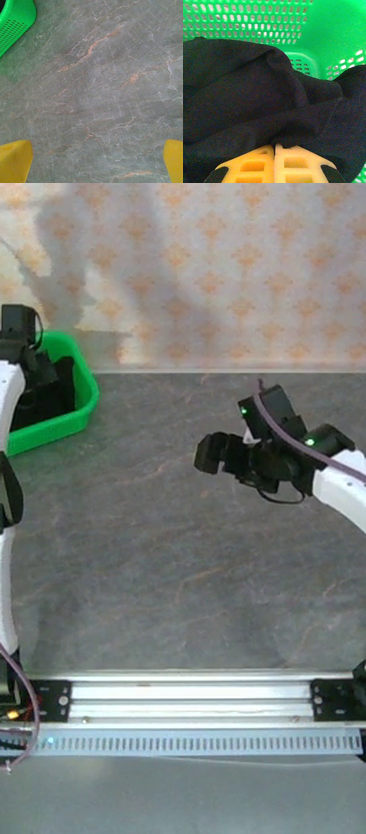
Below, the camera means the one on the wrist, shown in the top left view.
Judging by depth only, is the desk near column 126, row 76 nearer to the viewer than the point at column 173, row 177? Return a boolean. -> false
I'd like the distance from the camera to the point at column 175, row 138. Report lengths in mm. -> Close to 235 millimetres.
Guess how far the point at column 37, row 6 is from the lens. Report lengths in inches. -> The depth is 16.0 inches.
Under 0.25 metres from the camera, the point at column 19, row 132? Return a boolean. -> false
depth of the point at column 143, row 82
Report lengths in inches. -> Somewhere near 10.3 inches.
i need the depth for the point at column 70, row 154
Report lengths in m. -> Depth: 0.344 metres.
